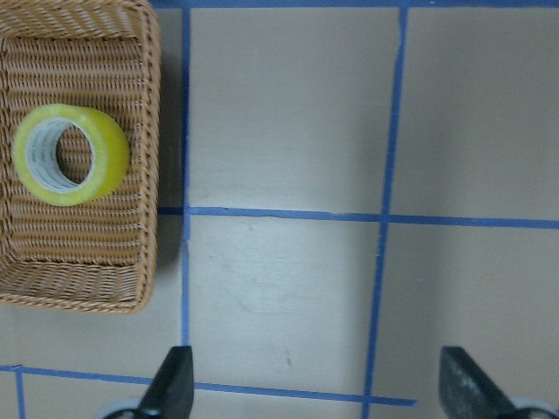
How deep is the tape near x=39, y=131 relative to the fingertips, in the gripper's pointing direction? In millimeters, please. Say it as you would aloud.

two hundred ninety-six millimetres

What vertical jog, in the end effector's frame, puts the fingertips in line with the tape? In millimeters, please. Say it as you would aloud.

up by one hundred twelve millimetres

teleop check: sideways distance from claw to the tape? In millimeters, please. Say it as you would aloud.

left by two hundred eighty-one millimetres

